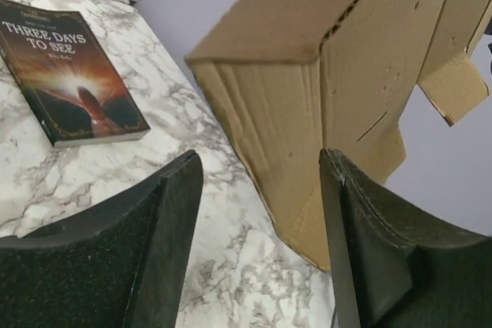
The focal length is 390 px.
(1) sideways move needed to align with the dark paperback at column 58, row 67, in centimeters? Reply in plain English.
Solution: Compared with the fingertips, the dark paperback at column 58, row 67 sits off to the side by 25.4 cm left.
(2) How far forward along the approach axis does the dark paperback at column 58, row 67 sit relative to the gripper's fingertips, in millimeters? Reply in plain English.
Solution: The axial distance from the jaws to the dark paperback at column 58, row 67 is 257 mm.
